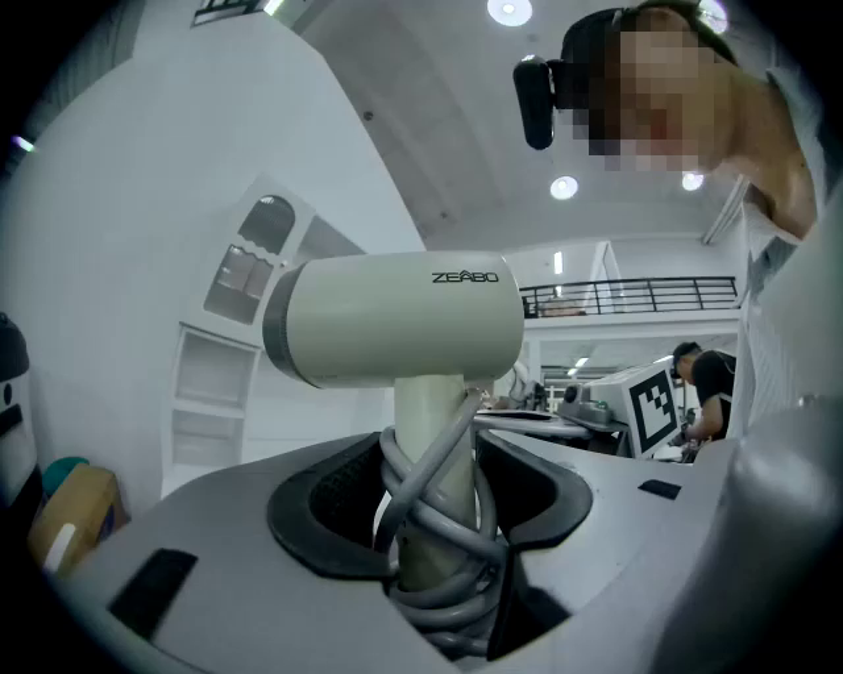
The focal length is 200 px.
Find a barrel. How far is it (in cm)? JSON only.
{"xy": [397, 315], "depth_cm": 7.6}
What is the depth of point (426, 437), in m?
0.074
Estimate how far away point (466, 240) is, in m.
5.096
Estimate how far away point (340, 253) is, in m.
1.062
